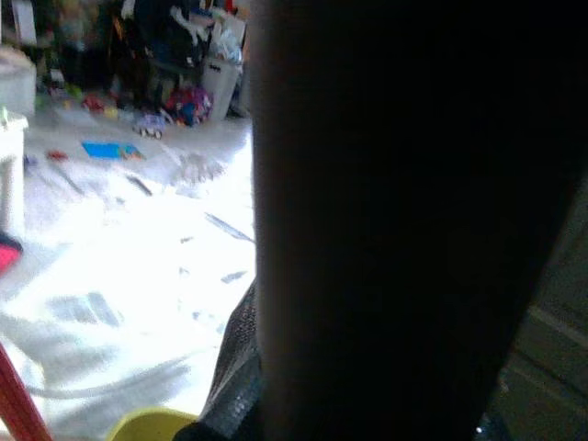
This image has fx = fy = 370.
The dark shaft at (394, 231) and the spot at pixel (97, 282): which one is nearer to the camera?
The dark shaft at (394, 231).
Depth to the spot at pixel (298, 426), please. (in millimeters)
67 millimeters.
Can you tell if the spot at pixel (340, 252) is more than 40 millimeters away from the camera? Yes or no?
Yes.
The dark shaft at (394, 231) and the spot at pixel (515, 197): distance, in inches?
0.8 inches.
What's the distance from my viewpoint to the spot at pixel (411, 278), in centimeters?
6.5 centimeters.
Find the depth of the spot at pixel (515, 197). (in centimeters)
6.0 centimeters.
